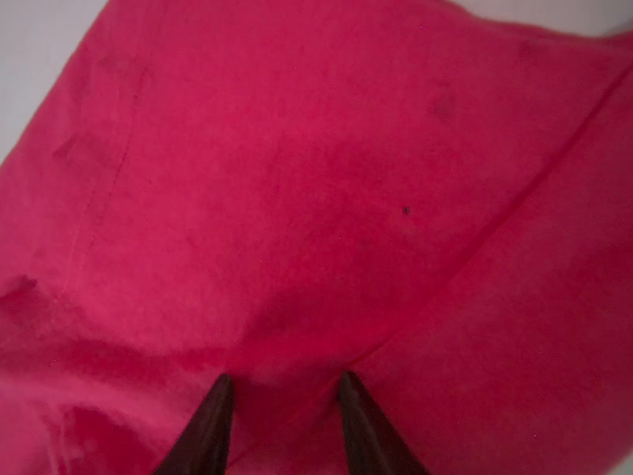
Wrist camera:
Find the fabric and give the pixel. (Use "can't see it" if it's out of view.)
column 283, row 376
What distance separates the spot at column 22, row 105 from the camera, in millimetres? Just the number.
119
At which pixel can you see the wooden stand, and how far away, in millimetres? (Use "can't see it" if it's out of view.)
can't see it
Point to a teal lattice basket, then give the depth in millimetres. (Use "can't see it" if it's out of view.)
can't see it
